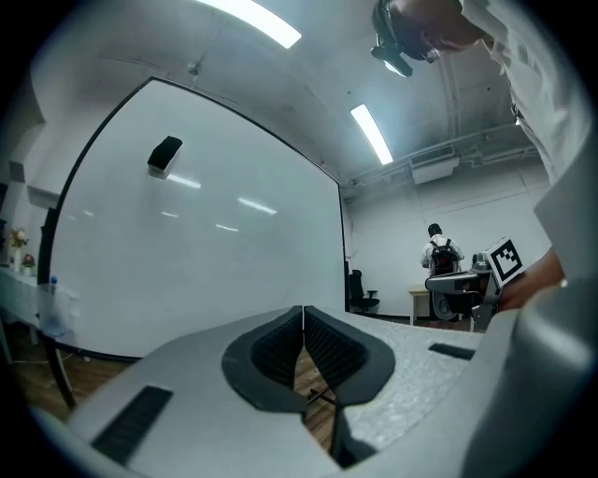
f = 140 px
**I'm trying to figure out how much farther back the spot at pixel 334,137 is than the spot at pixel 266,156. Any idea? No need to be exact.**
1.7 metres

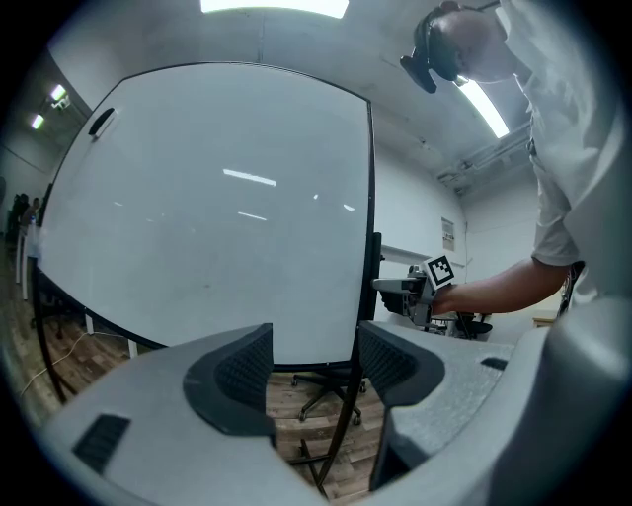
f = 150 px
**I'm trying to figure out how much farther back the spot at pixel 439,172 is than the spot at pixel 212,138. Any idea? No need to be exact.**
2.0 metres

